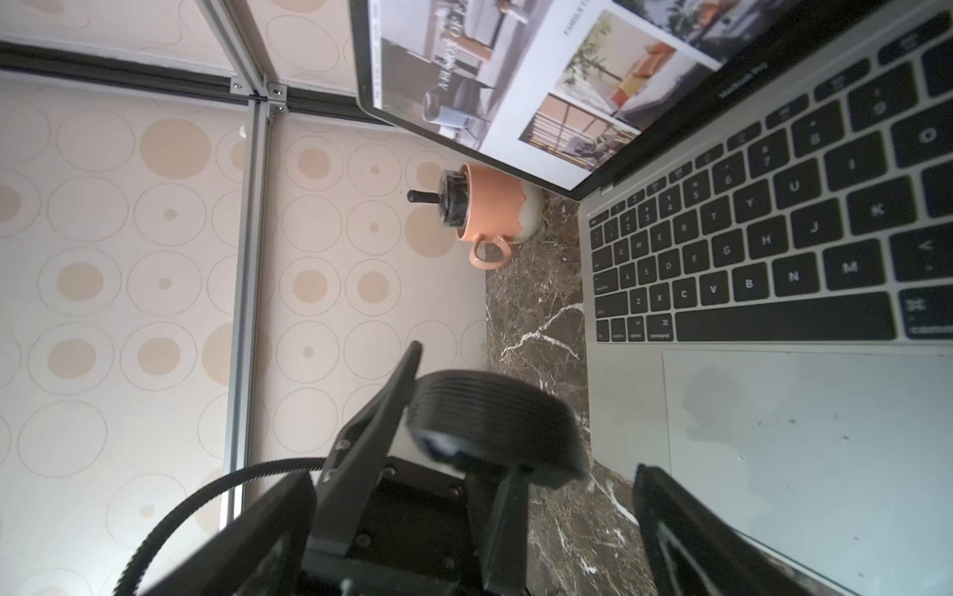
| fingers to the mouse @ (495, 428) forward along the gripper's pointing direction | 0.006 meters |
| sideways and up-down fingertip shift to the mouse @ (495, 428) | 0.005 meters to the right, 0.015 meters up |
